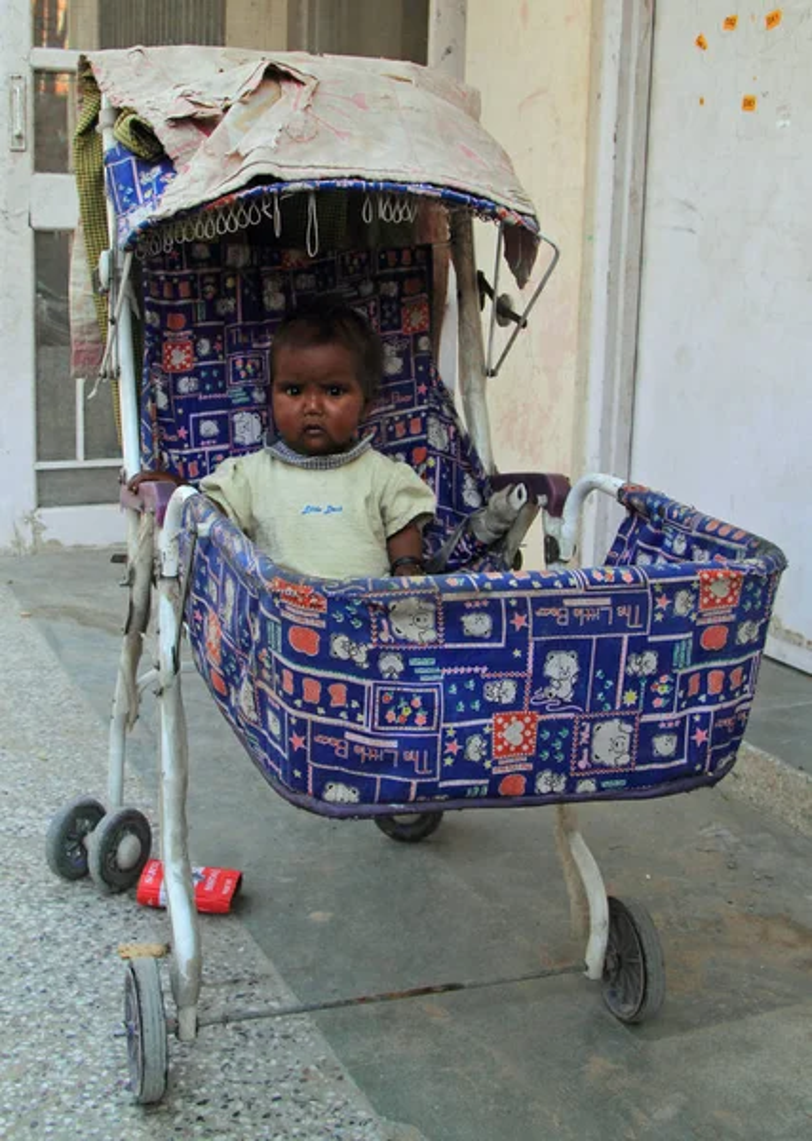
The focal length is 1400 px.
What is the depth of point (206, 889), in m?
3.176
